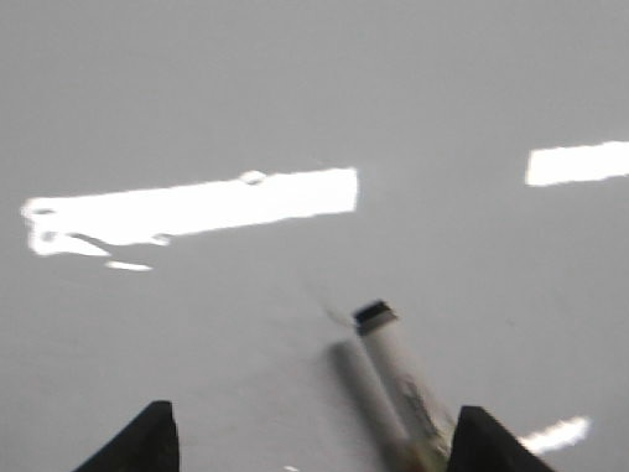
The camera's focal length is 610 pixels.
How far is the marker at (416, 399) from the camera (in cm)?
21.9
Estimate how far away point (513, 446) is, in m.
0.095
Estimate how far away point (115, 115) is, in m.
0.231
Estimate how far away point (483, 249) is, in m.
0.278
